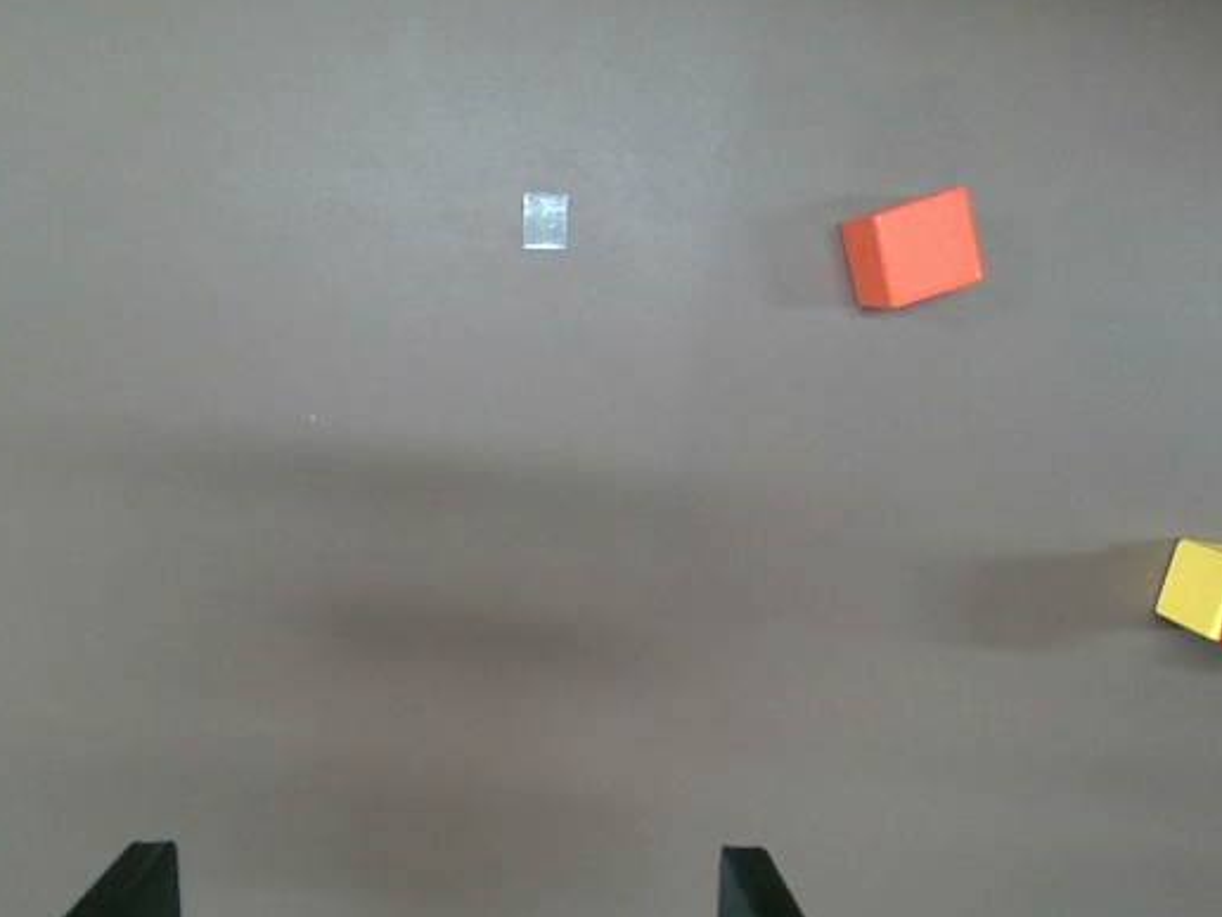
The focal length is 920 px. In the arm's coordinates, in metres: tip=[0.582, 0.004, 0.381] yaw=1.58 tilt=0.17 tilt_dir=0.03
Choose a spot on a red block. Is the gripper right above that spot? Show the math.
Red block: at (910, 249)
Spot straight below the gripper: (488, 456)
Error right in the picture ≈ 0.222 m
Error up in the picture ≈ 0.112 m
Picture right, in the arm's axes = (cos(yaw), sin(yaw)) = (cos(1.58), sin(1.58)) = (-0.009, 1.000)
Picture up, in the arm's axes = (-sin(yaw), cos(yaw)) = (-1.000, -0.009)
Move = error right * picture right + error up * picture up = 0.222 * (-0.009, 1.000) + 0.112 * (-1.000, -0.009) = (-0.114, 0.221) m
Target = tip + move = (0.582, 0.004) + (-0.114, 0.221) = (0.468, 0.225) m
Distance to move = sqrt((-0.114)^2 + 0.221^2) = 0.249 m
Lined up (within 0.02 m)? 0.249 >= 0.02, so no
